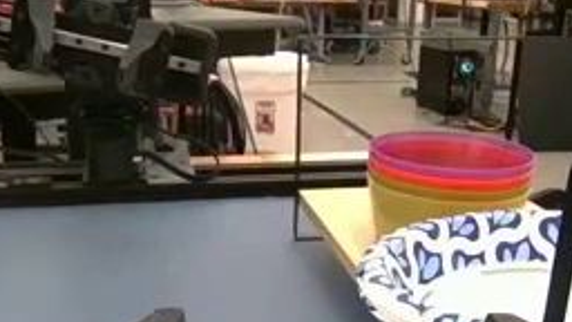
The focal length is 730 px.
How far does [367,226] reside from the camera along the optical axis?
530 mm

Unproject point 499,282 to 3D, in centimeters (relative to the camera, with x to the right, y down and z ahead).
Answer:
(12.4, 7.2, 42.1)

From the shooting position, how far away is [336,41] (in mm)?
4629

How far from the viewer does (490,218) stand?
1.463 feet

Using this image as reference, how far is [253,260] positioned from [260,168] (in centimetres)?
22.0

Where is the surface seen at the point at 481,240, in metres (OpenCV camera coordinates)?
(0.119, 0.049, 0.443)

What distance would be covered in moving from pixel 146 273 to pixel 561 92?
120.97 inches

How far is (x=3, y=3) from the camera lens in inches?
21.81

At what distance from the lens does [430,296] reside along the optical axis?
40.2cm

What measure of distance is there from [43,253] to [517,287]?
1.255ft

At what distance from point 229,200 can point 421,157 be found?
9.66 inches

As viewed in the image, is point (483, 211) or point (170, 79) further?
point (170, 79)

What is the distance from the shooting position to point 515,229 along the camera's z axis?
44.5 centimetres

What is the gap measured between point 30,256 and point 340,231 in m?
0.263

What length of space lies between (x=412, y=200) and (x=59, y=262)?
290 millimetres

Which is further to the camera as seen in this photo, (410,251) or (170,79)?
(170,79)

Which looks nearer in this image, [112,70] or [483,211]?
[483,211]

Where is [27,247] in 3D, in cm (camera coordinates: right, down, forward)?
(-22.2, 7.4, 61.3)

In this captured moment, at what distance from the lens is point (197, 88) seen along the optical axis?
1.975 feet

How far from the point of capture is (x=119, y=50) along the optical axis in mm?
574

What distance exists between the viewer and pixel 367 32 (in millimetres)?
4575
